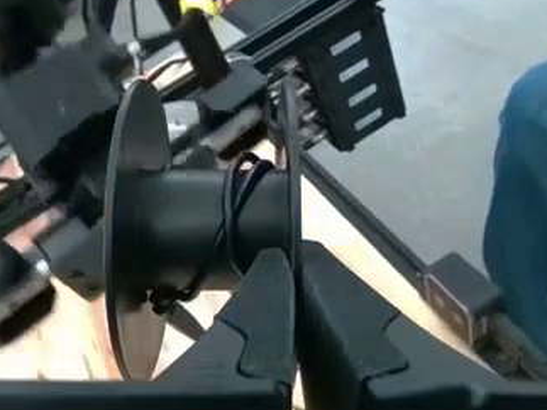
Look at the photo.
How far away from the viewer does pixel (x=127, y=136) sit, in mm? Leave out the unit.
130

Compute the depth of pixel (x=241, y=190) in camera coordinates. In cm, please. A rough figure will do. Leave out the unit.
13

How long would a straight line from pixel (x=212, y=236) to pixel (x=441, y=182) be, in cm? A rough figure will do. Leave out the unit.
138

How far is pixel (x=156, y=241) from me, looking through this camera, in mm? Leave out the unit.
132

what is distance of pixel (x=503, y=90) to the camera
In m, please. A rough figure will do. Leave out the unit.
1.57

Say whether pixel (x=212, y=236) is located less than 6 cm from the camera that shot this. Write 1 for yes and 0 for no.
0

